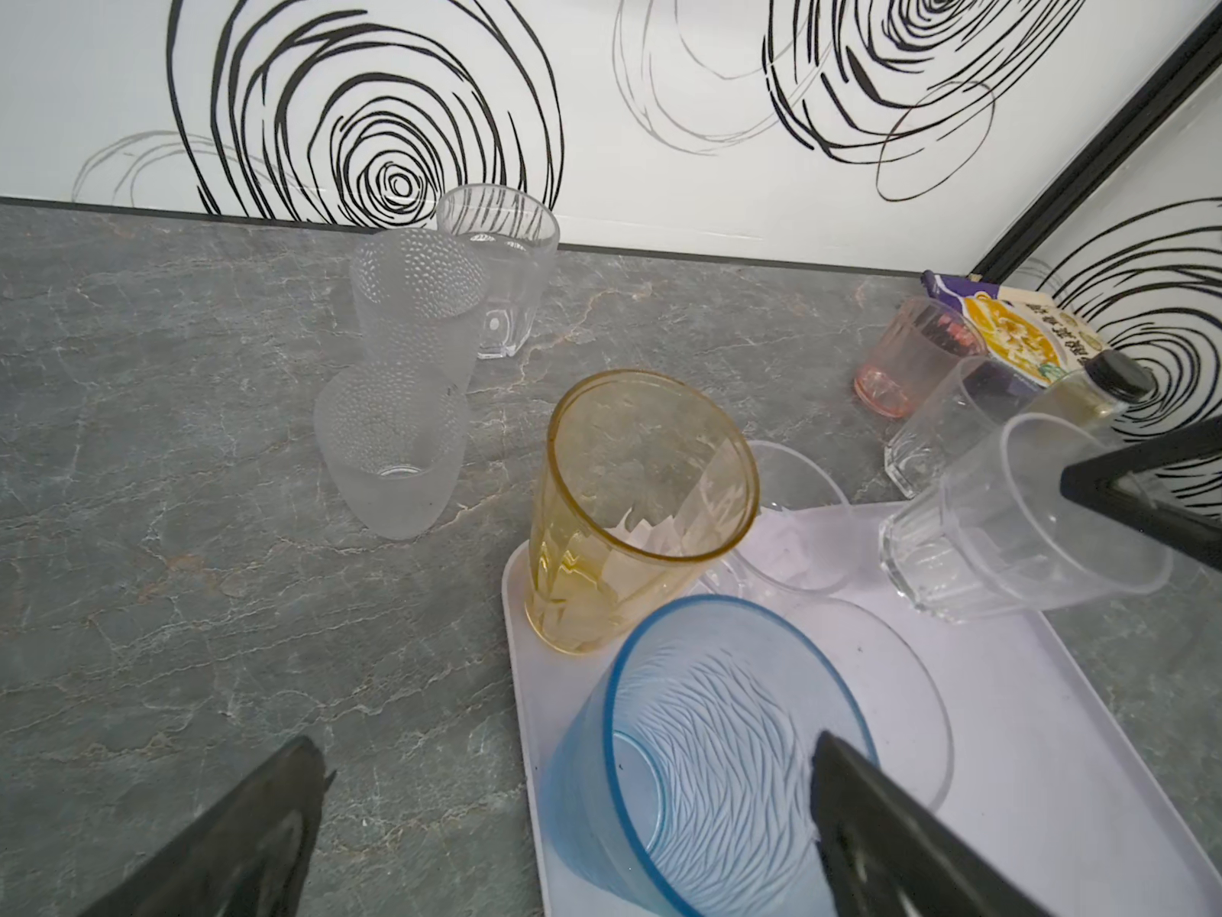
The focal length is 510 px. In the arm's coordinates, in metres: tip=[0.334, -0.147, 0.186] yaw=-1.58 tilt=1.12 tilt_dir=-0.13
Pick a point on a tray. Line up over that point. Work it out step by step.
Tray: at (1058, 807)
Spot straight below the gripper: (473, 831)
Error right in the picture ≈ 0.342 m
Error up in the picture ≈ 0.010 m
Picture right, in the arm's axes = (cos(yaw), sin(yaw)) = (cos(-1.58), sin(-1.58)) = (-0.009, -1.000)
Picture up, in the arm's axes = (-sin(yaw), cos(yaw)) = (1.000, -0.009)
Move = error right × picture right + error up × picture up = 0.342 × (-0.009, -1.000) + 0.010 × (1.000, -0.009) = (0.007, -0.342) m
Target = tip + move = (0.334, -0.147) + (0.007, -0.342) = (0.341, -0.489) m
Length of the move = √(0.007² + (-0.342)²) = 0.342 m
Lined up to begin with (within 0.02 m)? 0.342 ≥ 0.02, so no
